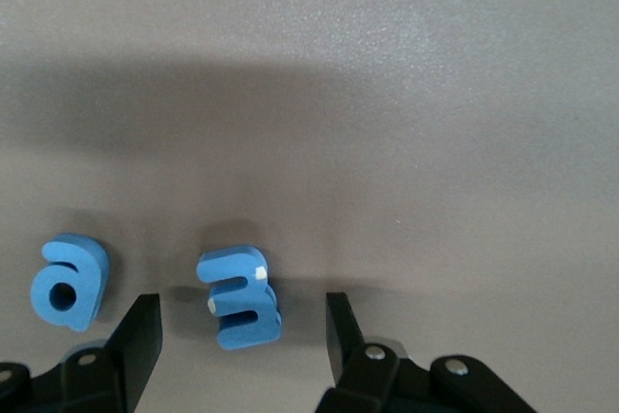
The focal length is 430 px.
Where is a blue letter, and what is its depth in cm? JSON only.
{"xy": [238, 297], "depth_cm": 15.0}
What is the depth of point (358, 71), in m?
0.140
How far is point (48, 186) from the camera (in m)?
0.149
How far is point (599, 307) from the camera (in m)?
0.155
